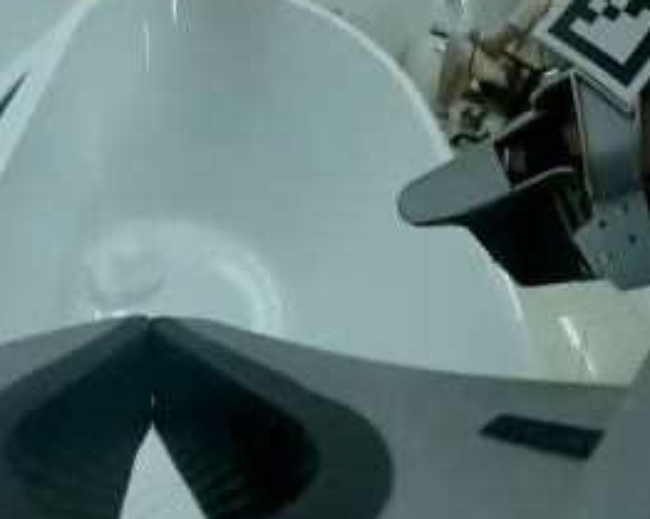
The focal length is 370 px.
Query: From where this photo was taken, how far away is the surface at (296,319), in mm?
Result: Roughly 941 mm from the viewpoint.
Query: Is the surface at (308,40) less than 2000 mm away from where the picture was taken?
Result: yes
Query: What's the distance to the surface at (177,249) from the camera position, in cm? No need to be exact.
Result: Estimated at 91 cm.
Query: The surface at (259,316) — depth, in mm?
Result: It's roughly 955 mm from the lens.
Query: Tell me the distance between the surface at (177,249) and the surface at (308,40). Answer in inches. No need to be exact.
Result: It's about 25 in.
